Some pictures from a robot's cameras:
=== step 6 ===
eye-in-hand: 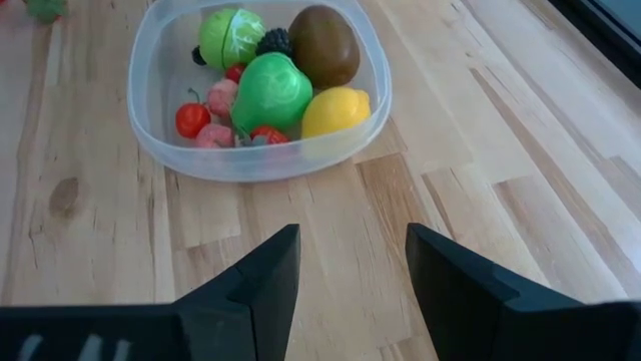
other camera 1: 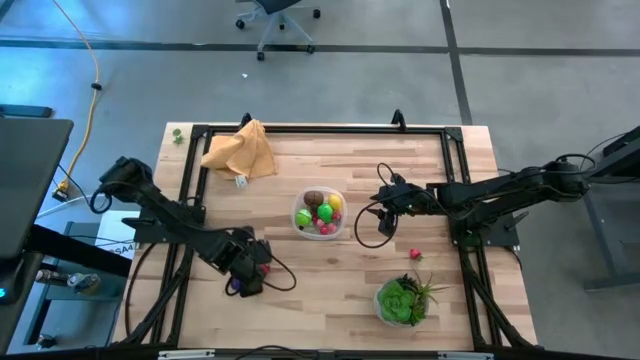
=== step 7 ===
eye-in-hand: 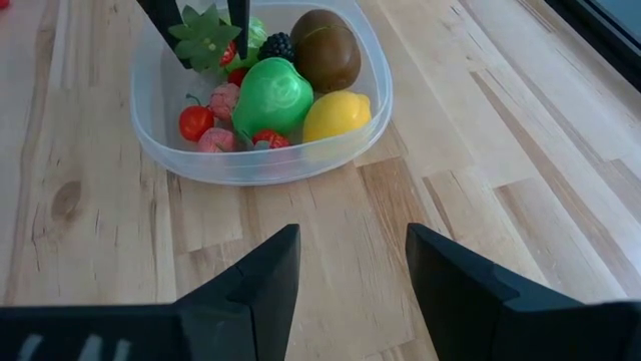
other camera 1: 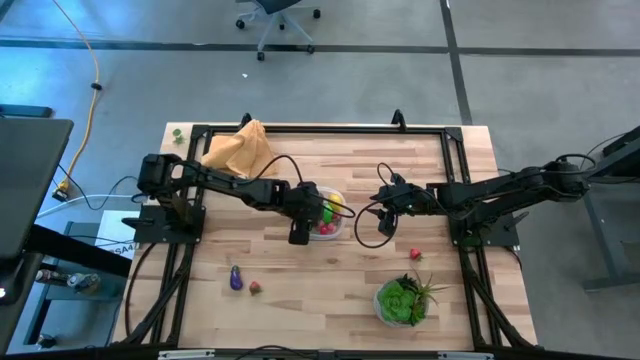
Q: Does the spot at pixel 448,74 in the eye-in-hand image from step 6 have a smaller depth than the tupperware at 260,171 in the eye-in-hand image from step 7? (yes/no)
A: no
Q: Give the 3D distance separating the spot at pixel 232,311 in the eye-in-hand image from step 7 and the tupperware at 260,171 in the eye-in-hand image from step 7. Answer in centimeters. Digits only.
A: 15.4
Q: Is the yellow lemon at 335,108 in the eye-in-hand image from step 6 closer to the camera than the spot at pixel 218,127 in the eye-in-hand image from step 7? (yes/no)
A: yes
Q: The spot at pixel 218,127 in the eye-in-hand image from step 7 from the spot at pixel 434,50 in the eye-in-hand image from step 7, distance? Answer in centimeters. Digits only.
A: 21.3
